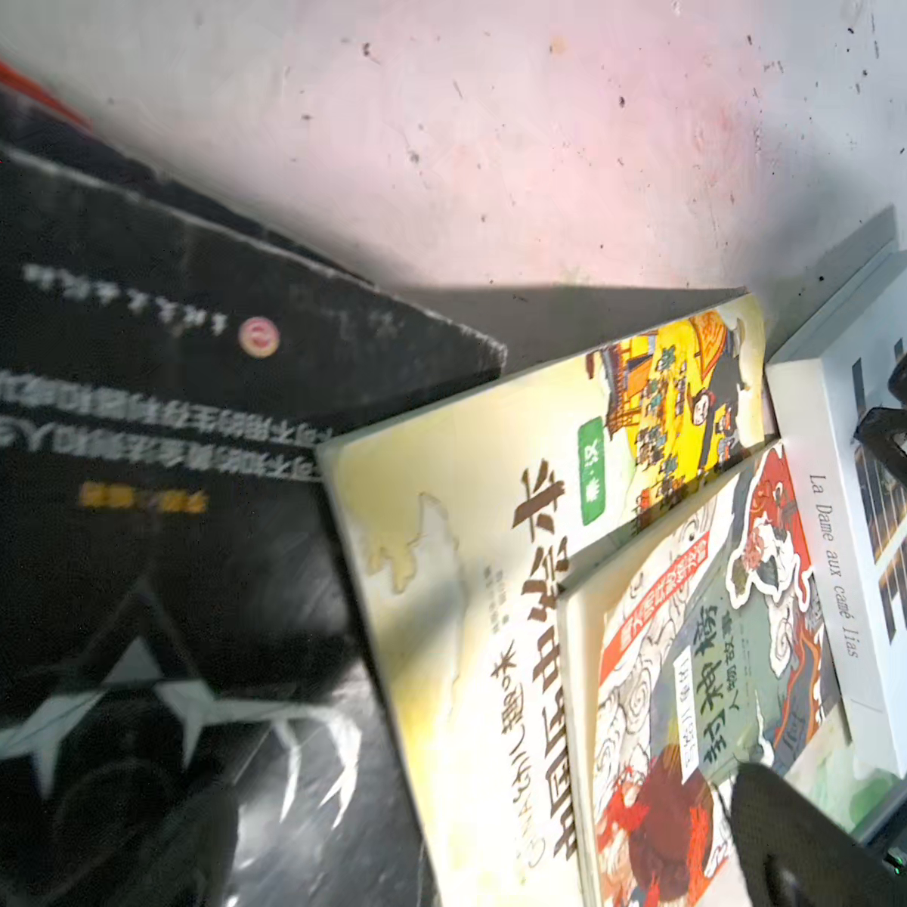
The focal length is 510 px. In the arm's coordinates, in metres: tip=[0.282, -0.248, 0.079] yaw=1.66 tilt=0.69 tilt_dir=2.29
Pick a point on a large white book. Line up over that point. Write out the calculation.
Large white book: at (902, 593)
Spot straight below the gripper: (424, 714)
Offset right in the image ~ 0.317 m
Offset up in the image ~ -0.027 m (measured in the arm's xy plane; from this camera angle, the point appears above the landing spot)
Image right, in the arm's axes = (cos(yaw), sin(yaw)) = (cos(1.66), sin(1.66)) = (-0.089, 0.996)
Image up, in the arm's axes = (-sin(yaw), cos(yaw)) = (-0.996, -0.089)
Move = offset right * image right + offset up * image up = 0.317 * (-0.089, 0.996) + (-0.027) * (-0.996, -0.089) = (-0.001, 0.318) m
Target = tip + move = (0.282, -0.248) + (-0.001, 0.318) = (0.281, 0.070) m
Distance to move = sqrt((-0.001)**2 + 0.318**2) = 0.318 m
Lined up already (within 0.02 m)? 0.318 >= 0.02, so no
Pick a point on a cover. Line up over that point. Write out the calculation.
Cover: at (700, 666)
Spot straight below the gripper: (424, 714)
Offset right in the image ~ 0.135 m
Offset up in the image ~ -0.029 m (measured in the arm's xy plane; from this camera angle, the point appears above the landing spot)
Image right, in the arm's axes = (cos(yaw), sin(yaw)) = (cos(1.66), sin(1.66)) = (-0.089, 0.996)
Image up, in the arm's axes = (-sin(yaw), cos(yaw)) = (-0.996, -0.089)
Move = offset right * image right + offset up * image up = 0.135 * (-0.089, 0.996) + (-0.029) * (-0.996, -0.089) = (0.017, 0.137) m
Target = tip + move = (0.282, -0.248) + (0.017, 0.137) = (0.299, -0.111) m
Distance to move = sqrt(0.017**2 + 0.137**2) = 0.138 m
Lined up already (within 0.02 m)? 0.138 >= 0.02, so no
